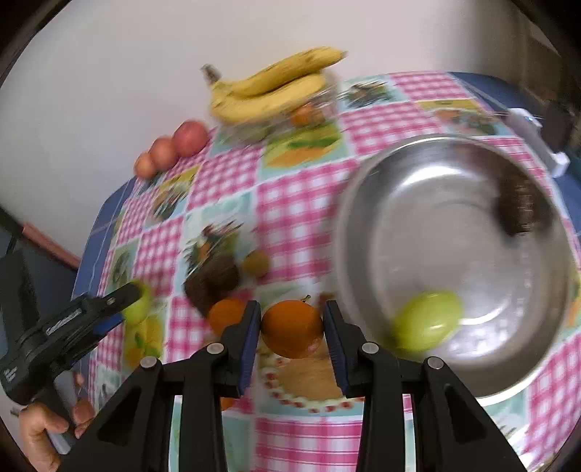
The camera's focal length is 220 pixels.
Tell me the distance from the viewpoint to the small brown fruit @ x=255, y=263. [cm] 20.1
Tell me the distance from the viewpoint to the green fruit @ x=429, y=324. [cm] 11.4
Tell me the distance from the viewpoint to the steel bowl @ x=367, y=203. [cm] 18.3
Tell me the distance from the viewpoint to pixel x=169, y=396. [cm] 6.2
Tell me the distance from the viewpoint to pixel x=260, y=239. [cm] 23.3
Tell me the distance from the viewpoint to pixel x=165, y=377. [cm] 6.4
